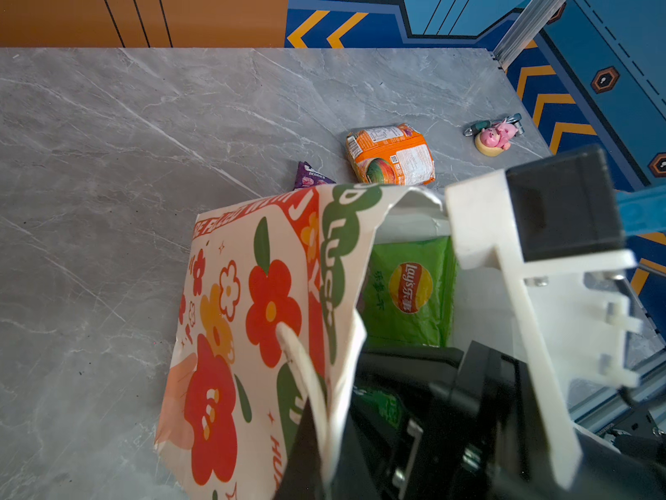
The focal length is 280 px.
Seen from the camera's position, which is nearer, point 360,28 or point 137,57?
point 137,57

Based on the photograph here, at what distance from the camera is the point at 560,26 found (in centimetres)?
63.6

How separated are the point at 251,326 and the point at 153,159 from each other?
1.195ft

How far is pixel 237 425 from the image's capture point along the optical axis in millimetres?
152

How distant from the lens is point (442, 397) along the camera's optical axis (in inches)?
3.90

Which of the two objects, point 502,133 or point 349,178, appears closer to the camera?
point 349,178

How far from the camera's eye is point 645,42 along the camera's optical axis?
0.528 meters

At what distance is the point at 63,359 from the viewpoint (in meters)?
0.295

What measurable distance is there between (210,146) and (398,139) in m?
0.299

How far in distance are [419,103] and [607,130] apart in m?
0.407

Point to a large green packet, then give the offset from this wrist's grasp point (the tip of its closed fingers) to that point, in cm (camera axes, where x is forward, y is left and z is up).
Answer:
(410, 294), offset (12.1, -6.2, 1.8)

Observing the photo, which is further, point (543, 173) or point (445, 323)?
point (445, 323)

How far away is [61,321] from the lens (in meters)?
0.305

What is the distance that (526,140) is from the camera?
0.628 metres

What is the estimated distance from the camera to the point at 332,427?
0.074 m

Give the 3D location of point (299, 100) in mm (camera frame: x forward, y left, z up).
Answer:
(496, 60, 251)

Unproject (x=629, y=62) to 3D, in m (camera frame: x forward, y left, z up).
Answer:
(0.551, -0.576, 0.340)

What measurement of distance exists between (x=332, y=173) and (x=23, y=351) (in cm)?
42.9
